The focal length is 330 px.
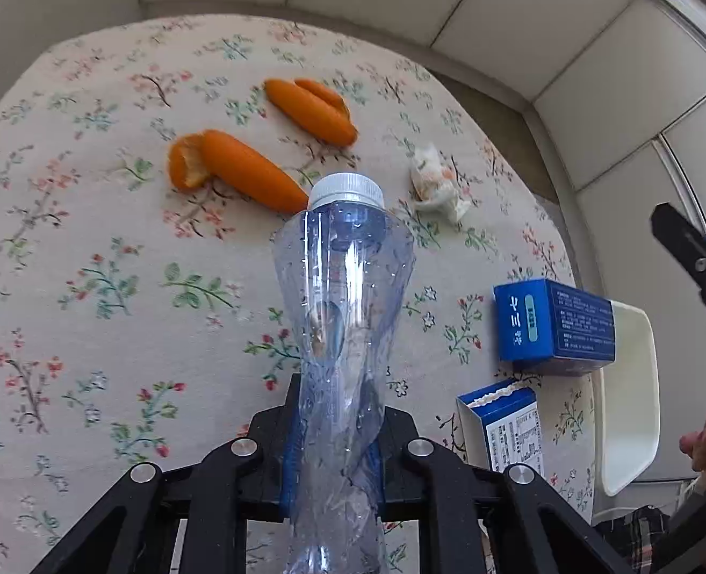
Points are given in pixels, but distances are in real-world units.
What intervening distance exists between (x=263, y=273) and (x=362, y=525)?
0.466ft

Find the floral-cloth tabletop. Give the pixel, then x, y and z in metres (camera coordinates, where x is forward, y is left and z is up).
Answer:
(66, 297), at (0.131, 0.156, -0.003)

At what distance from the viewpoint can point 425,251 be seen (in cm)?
22.3

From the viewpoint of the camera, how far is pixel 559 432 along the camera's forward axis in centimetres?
21.9

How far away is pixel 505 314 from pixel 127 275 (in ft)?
0.779

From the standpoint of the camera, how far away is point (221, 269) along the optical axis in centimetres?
17.0

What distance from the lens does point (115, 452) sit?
0.117 meters

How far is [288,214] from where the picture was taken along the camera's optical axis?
0.642 ft

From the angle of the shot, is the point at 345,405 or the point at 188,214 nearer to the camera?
the point at 345,405

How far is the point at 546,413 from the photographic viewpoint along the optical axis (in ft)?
0.718

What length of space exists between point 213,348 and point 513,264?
235mm

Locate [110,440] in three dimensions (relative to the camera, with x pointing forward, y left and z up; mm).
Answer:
(119, 120, -75)

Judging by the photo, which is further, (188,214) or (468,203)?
(468,203)

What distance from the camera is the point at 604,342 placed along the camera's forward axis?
0.214m

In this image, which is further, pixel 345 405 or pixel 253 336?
pixel 253 336

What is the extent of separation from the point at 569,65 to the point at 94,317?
1.199m

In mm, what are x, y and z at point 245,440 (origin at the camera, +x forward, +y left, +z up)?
(75, 27, -39)

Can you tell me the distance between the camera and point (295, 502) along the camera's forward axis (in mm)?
66
